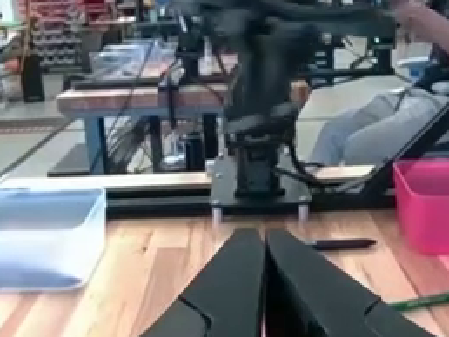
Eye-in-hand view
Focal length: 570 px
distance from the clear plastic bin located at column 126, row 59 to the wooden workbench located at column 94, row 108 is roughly 48 cm
